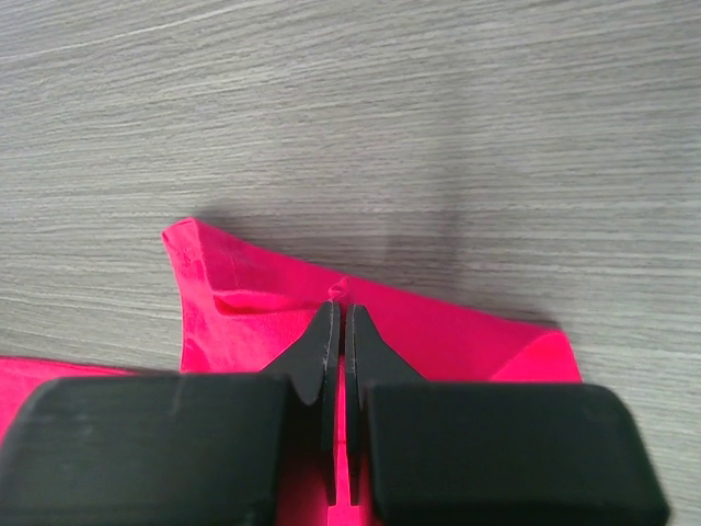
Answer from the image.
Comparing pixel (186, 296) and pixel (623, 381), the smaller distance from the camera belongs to pixel (623, 381).
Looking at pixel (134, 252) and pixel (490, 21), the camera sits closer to pixel (490, 21).
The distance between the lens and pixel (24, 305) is 30.7 cm.
